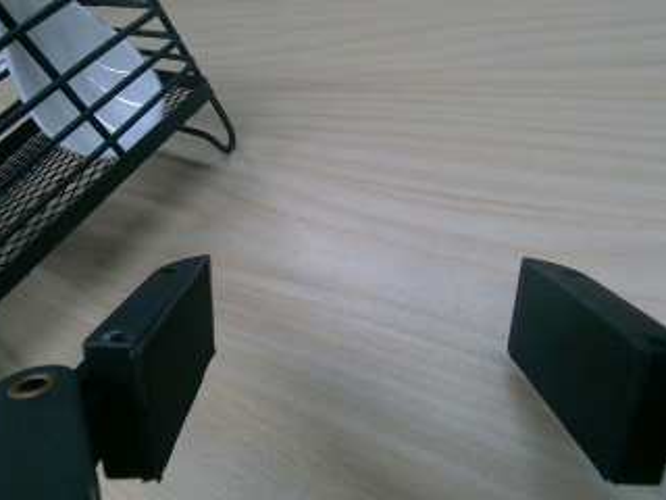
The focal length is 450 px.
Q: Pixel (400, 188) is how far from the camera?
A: 165 mm
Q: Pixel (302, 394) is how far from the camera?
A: 129 mm
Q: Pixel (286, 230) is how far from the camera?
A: 170 mm
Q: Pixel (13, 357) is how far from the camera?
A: 170 mm
